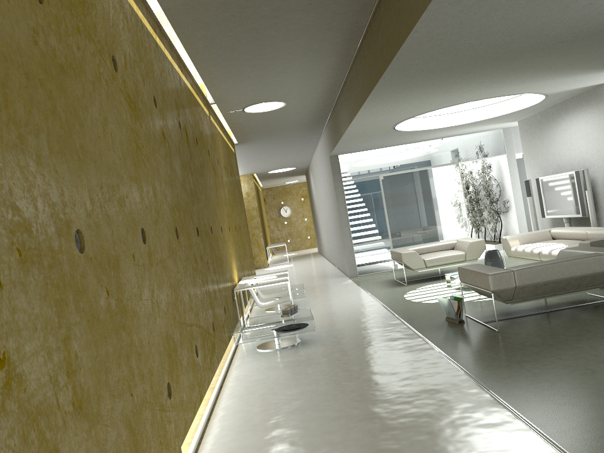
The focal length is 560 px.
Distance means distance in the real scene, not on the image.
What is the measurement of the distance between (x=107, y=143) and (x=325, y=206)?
1283 centimetres

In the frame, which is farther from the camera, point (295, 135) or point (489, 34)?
point (295, 135)

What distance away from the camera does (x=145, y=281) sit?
3.09 m

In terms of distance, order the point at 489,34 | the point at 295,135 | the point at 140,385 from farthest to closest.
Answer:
the point at 295,135 → the point at 489,34 → the point at 140,385

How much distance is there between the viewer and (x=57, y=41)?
2322 mm

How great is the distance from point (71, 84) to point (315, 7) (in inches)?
127

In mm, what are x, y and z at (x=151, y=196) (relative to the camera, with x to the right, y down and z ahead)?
(-959, -191, 3561)

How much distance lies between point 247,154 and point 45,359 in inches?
500

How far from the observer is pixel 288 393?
464cm

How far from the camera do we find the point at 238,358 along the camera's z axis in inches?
246

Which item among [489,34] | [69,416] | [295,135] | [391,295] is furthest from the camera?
[295,135]

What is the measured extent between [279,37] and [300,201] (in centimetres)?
2160

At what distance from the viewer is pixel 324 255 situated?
20.0 m

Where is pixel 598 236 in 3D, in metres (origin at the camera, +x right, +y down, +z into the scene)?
(4.15, 0.15, 7.83)

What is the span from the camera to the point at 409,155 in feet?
40.5

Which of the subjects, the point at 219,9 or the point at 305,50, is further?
the point at 305,50

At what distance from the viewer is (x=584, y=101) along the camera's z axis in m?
9.03

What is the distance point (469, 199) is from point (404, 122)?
4498mm

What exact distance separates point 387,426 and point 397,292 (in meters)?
5.54

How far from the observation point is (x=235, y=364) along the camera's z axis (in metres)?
5.94

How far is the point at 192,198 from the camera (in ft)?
17.1

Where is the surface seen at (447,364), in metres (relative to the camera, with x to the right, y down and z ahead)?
(1.22, 1.16, 4.70)

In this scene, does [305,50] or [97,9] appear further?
[305,50]
